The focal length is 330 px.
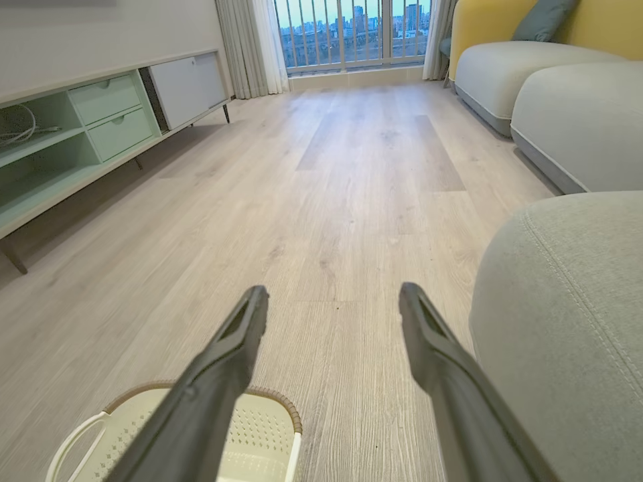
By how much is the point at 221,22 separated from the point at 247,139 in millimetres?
1888

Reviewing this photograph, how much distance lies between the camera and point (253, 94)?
369.6cm

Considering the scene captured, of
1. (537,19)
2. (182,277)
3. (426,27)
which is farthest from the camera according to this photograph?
(426,27)

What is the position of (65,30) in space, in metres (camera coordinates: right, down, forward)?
(-1.265, -1.042, 1.637)

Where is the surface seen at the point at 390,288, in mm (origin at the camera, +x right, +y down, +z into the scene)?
(178, 126, 860)

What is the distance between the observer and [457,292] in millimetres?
815

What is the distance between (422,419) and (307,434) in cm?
20.0

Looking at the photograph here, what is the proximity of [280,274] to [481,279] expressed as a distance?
582 mm

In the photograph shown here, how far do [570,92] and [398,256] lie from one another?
782 millimetres

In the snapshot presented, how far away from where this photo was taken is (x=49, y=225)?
147.4 cm

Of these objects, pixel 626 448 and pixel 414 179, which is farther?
pixel 414 179

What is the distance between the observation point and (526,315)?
0.362 meters

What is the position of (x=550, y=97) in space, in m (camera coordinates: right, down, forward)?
(0.811, -0.507, 1.146)

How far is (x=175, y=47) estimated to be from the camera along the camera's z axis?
2.561m

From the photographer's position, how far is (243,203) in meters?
1.413

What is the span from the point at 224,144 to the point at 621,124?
2.034 meters

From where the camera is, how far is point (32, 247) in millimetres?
1315

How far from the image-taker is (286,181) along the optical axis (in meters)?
1.572

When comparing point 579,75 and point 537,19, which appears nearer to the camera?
point 579,75

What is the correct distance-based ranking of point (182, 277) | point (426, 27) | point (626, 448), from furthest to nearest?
point (426, 27)
point (182, 277)
point (626, 448)

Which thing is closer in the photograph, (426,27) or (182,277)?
(182,277)

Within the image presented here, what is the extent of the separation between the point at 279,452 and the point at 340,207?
90.1cm

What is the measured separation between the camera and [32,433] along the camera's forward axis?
644mm
